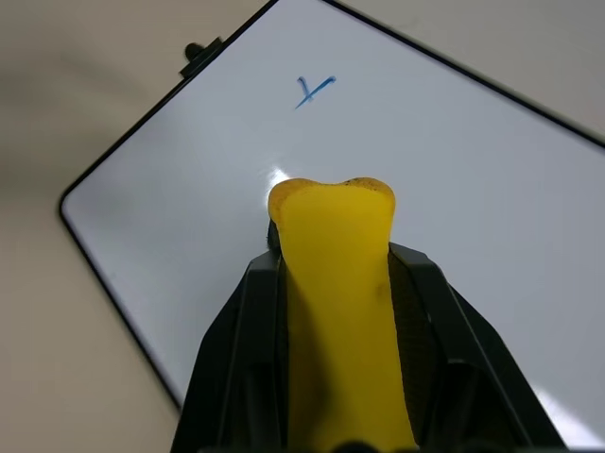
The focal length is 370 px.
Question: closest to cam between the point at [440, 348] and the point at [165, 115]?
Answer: The point at [440, 348]

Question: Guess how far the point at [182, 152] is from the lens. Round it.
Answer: 20 cm

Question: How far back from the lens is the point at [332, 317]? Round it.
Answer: 9 cm

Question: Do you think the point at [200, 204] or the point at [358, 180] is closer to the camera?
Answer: The point at [358, 180]

